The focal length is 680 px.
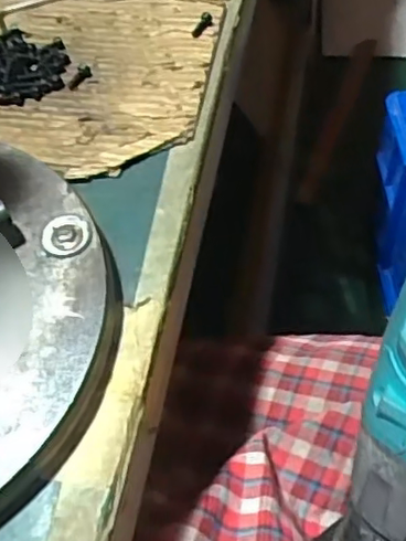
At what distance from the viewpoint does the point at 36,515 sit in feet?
0.827

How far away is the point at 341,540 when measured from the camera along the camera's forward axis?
0.659 ft

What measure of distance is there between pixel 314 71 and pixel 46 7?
97.1 cm

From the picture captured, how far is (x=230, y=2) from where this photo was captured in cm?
41.2

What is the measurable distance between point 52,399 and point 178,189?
0.393 ft

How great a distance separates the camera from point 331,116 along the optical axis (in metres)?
1.297

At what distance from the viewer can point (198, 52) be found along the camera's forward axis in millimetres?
381

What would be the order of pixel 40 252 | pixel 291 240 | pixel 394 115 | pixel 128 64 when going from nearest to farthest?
pixel 40 252 < pixel 128 64 < pixel 394 115 < pixel 291 240

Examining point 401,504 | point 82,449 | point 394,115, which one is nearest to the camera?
point 401,504

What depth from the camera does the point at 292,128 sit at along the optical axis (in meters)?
1.249

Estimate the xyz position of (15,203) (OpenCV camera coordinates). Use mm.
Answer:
(-83, -30, 310)

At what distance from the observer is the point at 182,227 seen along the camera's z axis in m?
0.316

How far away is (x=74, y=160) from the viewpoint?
1.118 feet

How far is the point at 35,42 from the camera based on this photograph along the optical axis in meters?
0.397

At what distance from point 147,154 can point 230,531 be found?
185 millimetres

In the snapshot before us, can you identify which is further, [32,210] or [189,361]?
[189,361]

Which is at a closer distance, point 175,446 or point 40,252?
point 40,252

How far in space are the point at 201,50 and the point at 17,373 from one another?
0.212 m

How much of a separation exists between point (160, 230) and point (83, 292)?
52mm

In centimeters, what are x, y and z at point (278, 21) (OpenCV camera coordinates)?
(14.2, -47.0, 124.8)

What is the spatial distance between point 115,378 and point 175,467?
138mm

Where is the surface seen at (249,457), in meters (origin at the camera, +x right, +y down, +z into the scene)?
(0.025, 0.098, 0.363)
